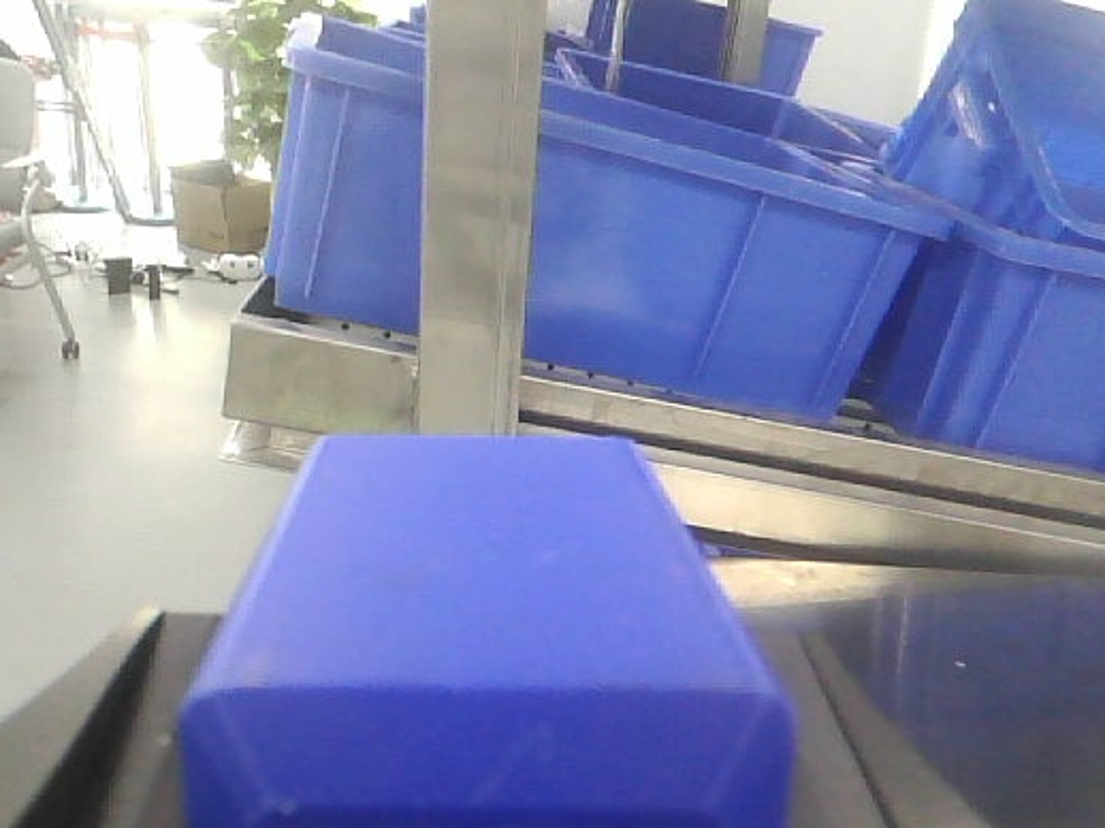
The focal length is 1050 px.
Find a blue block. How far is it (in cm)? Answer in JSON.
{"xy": [485, 726], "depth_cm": 7.3}
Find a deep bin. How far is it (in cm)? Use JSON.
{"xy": [675, 223], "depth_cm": 71.9}
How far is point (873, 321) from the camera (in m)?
0.769
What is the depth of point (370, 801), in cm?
7.1
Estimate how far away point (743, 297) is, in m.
0.753
